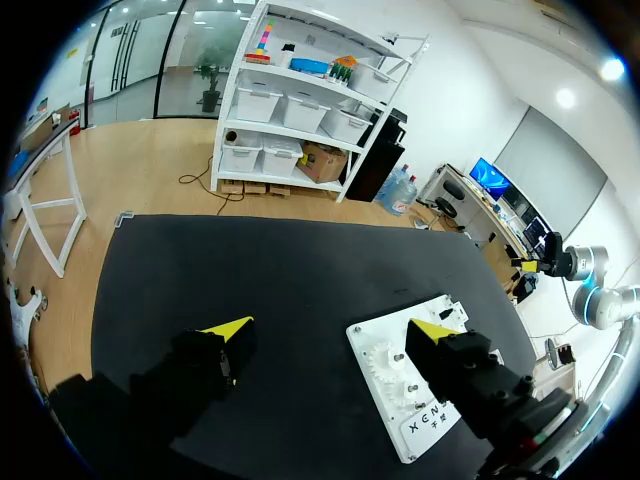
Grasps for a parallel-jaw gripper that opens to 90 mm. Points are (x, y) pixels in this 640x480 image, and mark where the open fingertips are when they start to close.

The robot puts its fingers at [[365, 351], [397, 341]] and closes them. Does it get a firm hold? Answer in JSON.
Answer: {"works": false, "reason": "slips"}

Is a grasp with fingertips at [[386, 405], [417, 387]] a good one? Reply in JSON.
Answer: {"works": true}

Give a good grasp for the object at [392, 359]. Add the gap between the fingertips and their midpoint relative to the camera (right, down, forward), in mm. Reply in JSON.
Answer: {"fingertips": [[401, 367], [411, 421]], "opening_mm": 87, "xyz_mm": [107, 209, 224]}

